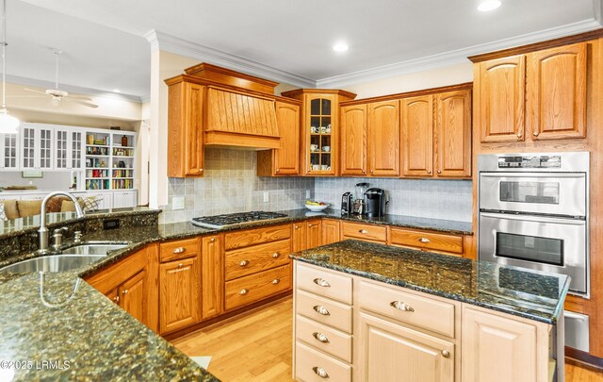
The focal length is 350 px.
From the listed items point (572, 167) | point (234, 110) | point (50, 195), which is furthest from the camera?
point (234, 110)

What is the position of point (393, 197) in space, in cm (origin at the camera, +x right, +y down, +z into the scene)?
(113, 8, 433)

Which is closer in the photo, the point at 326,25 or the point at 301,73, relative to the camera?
the point at 326,25

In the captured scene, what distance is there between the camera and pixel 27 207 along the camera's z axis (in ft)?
18.0

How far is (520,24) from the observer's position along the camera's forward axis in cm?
302

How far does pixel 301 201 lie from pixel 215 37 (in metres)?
2.43

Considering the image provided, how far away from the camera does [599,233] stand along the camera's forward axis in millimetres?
2553

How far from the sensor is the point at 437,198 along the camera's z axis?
397 centimetres

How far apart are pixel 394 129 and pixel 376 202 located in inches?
34.8

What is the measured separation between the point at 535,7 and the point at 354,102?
199 centimetres

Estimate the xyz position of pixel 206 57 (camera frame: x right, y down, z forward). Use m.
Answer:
(-0.99, -1.40, 3.70)

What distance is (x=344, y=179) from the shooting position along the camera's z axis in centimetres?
479

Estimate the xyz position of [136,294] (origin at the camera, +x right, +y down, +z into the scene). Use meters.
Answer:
(-1.20, 0.75, 2.56)

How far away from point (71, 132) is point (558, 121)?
7.74m

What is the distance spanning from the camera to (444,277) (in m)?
1.71

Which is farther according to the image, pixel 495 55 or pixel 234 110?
pixel 234 110

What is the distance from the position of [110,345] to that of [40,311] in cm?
44

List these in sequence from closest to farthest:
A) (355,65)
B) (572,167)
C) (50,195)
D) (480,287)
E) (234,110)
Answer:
(480,287) → (50,195) → (572,167) → (234,110) → (355,65)

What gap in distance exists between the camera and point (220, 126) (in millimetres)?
3418

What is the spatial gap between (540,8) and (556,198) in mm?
1463

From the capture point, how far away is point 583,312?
2.65 meters

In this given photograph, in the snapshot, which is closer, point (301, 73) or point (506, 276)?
point (506, 276)

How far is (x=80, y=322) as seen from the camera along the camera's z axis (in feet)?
3.62
